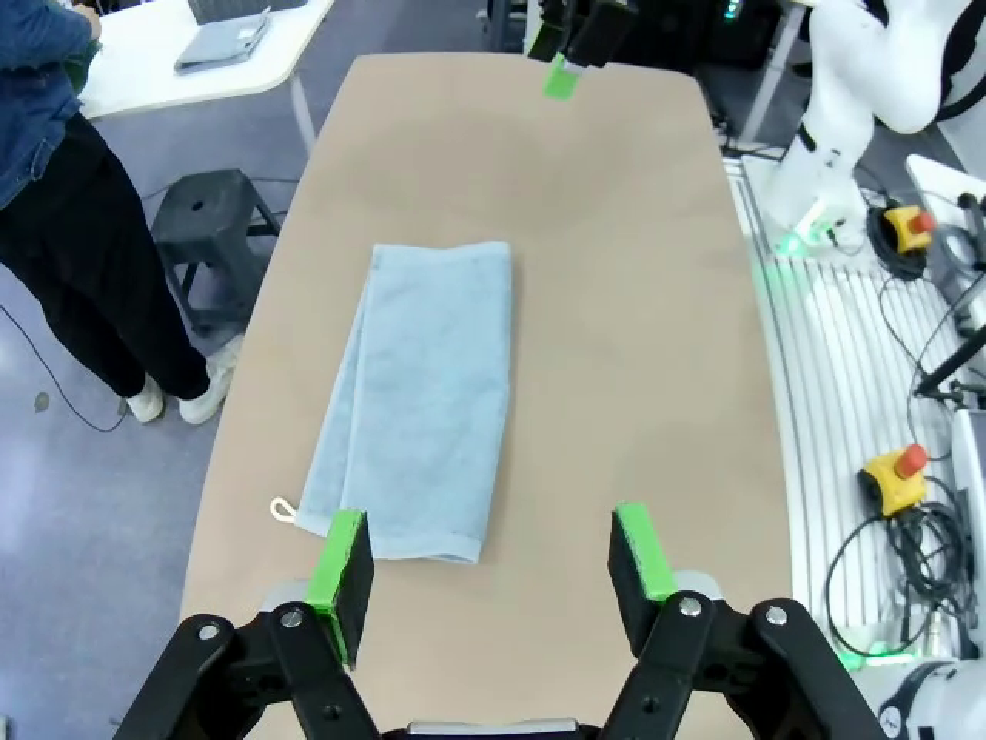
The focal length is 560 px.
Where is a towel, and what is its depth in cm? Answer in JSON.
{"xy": [416, 417], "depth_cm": 55.3}
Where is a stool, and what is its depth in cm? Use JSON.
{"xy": [204, 224], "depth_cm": 130.4}
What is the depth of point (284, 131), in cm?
207.6
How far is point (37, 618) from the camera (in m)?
1.20
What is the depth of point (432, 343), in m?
0.59
